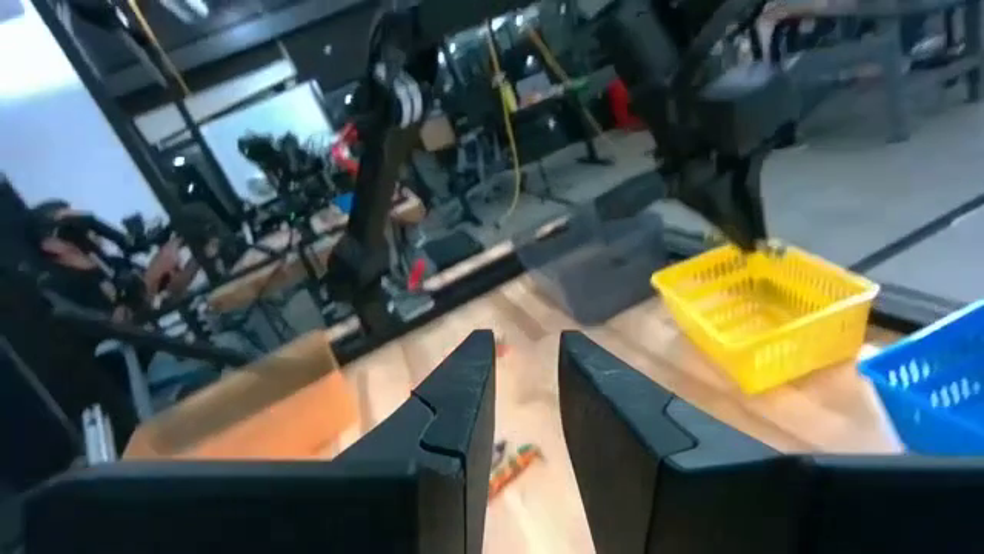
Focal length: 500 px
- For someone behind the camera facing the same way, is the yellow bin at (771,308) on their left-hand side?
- No
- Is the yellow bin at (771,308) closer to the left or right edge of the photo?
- Right
